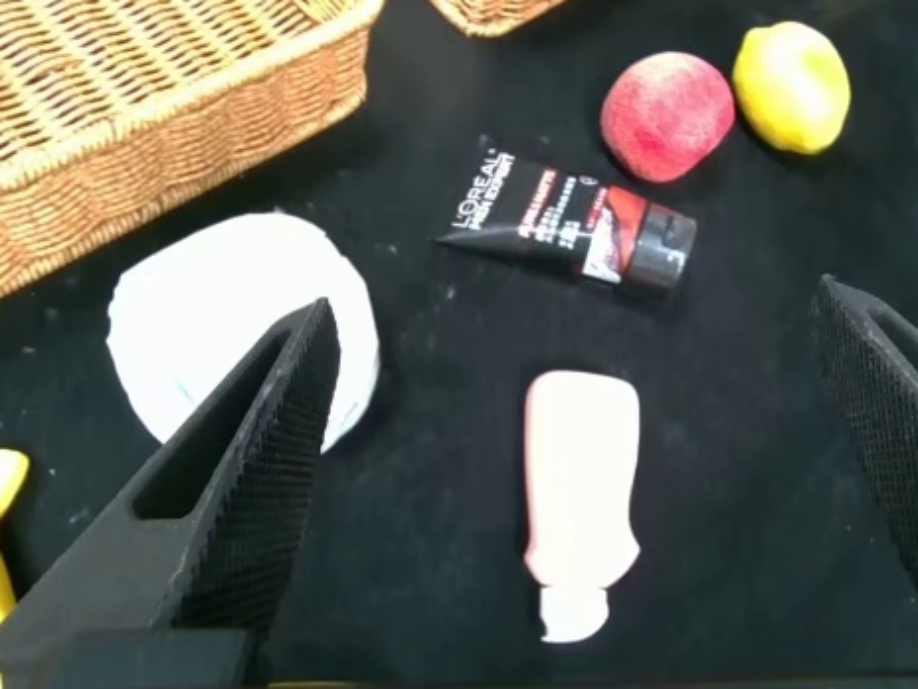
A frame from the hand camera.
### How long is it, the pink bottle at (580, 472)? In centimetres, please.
11.4 centimetres

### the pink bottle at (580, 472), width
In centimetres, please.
4.7 centimetres

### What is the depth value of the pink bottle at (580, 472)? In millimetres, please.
281 millimetres

